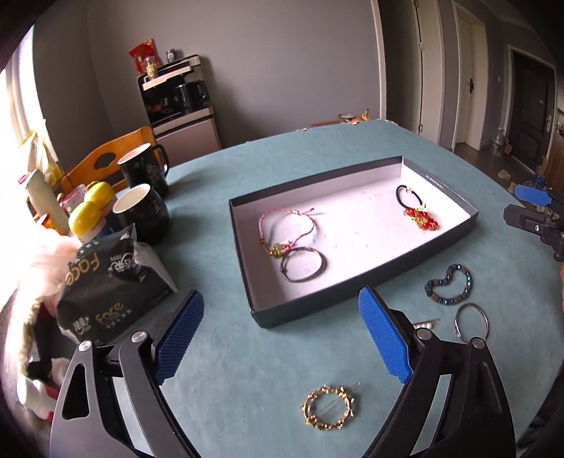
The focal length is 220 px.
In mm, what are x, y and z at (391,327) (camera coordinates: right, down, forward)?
(44, 38, 74)

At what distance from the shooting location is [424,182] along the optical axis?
0.928 feet

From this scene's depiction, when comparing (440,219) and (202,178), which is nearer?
(440,219)

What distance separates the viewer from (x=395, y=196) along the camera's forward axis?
0.298 meters

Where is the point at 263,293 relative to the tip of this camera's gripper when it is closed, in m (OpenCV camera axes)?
(-0.019, 0.027, 0.086)

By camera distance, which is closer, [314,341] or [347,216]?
[314,341]

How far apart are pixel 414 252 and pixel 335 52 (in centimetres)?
159.2

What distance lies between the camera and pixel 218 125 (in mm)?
1260

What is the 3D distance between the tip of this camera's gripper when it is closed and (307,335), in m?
0.078

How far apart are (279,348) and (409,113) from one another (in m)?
2.722

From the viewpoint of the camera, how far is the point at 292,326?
187 mm

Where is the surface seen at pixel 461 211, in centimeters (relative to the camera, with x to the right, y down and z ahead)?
(24.7, -3.1, 22.3)

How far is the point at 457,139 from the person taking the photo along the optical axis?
207.9 centimetres

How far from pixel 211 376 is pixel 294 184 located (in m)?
0.254

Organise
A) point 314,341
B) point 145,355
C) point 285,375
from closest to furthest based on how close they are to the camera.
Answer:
point 145,355
point 285,375
point 314,341

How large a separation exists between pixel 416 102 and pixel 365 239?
2580mm

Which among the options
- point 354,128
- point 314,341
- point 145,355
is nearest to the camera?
point 145,355

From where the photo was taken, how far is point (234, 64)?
1.020m

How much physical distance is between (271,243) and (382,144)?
0.391 meters

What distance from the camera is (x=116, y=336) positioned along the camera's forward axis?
0.181 metres

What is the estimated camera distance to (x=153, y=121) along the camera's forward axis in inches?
41.15

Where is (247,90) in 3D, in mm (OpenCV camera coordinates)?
(-217, -919, 1160)

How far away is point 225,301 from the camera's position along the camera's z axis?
21.7 centimetres

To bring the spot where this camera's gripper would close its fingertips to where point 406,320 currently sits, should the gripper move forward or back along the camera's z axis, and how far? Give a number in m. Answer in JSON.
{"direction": "back", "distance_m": 0.054}

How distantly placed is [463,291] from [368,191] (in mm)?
205

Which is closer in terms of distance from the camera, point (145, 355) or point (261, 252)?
point (145, 355)

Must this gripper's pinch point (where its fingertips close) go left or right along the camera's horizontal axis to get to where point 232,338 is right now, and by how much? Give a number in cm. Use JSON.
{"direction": "left", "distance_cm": 4.7}
